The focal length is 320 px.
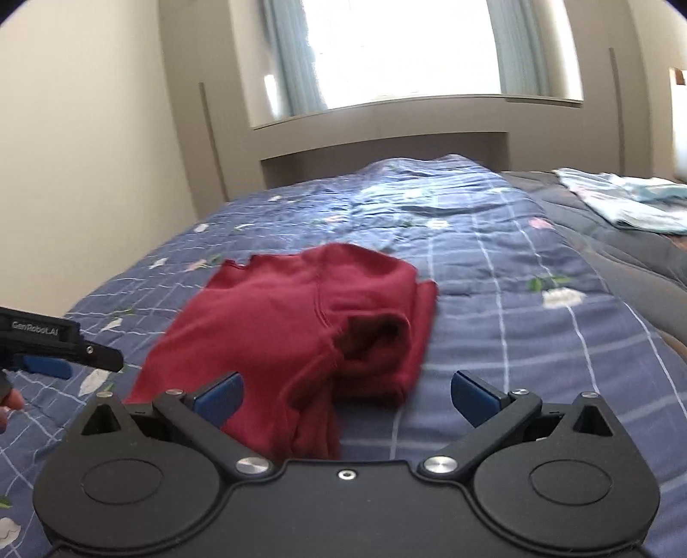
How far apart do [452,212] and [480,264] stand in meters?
0.23

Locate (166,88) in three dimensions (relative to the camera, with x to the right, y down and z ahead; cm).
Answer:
(-115.6, -132.7, 149.2)

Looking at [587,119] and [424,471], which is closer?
[424,471]

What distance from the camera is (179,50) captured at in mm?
1363

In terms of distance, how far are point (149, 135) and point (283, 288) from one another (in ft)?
6.06

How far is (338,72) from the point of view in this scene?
6.160 feet

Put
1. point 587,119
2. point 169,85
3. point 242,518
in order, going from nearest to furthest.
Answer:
point 242,518 → point 587,119 → point 169,85

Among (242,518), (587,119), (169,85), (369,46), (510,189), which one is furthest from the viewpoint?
(369,46)

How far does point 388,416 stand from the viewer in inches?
7.53

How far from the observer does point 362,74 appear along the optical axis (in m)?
1.86

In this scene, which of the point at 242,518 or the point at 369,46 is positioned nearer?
the point at 242,518

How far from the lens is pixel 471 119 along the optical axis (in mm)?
1355

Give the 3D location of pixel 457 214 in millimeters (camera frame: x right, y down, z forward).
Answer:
(197, -145, 539)

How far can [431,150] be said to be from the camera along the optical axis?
5.287 feet

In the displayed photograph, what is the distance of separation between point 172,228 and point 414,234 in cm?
172.6

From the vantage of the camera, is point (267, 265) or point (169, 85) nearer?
point (267, 265)

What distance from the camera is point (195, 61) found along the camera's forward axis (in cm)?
139.9

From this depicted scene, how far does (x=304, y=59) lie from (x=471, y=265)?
2064 mm

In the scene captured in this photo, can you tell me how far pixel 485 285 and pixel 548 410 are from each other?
0.25m

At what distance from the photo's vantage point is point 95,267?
46.35 inches

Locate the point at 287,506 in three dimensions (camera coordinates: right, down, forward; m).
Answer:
(-0.010, 0.036, 0.045)

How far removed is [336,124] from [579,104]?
136.0cm

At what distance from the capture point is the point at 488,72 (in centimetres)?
159.2
